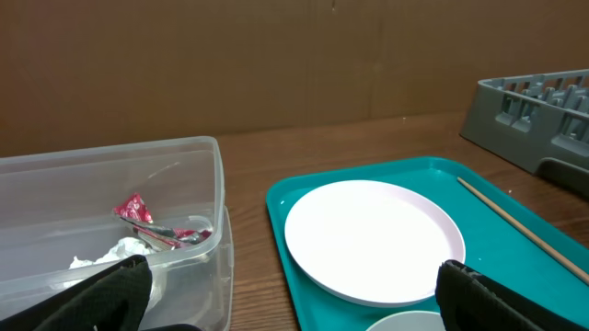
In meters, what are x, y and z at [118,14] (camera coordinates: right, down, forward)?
(-0.280, -0.241, 0.469)

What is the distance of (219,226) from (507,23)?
2.407ft

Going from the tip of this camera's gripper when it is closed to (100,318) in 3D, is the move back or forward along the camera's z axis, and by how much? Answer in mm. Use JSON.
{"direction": "back", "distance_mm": 23}

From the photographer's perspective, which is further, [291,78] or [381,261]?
[291,78]

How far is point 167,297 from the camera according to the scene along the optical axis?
204mm

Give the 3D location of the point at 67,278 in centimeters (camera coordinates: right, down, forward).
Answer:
(-13.5, 6.6, 17.6)

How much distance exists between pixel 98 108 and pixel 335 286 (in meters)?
0.511

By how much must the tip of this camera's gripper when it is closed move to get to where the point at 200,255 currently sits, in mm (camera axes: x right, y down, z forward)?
(-60, 24, 97)

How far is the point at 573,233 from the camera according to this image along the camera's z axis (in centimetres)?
34.5

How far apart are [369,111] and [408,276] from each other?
16.98 inches

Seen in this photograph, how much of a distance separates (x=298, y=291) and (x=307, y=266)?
2.7 cm

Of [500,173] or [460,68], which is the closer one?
[500,173]

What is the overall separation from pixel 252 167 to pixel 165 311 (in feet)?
0.979

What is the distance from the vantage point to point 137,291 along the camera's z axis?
0.290 ft

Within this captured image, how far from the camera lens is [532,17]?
0.628 m

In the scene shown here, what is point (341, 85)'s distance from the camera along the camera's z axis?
61.0cm

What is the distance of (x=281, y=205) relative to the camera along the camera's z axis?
1.301 ft

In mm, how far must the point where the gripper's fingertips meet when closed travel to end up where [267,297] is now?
206

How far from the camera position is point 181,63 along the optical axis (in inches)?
20.66

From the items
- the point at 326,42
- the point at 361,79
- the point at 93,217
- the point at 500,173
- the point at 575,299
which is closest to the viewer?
the point at 575,299

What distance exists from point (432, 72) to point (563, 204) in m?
0.359

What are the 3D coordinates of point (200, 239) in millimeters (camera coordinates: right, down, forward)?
(-93, 72, 293)

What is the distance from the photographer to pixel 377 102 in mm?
646

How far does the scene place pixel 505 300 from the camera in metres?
0.067

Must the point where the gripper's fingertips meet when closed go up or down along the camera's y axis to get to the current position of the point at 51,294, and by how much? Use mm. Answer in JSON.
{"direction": "down", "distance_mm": 43}

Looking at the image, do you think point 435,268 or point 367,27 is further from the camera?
point 367,27

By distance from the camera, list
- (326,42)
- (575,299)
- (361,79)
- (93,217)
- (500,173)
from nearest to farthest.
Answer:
(575,299)
(93,217)
(500,173)
(326,42)
(361,79)
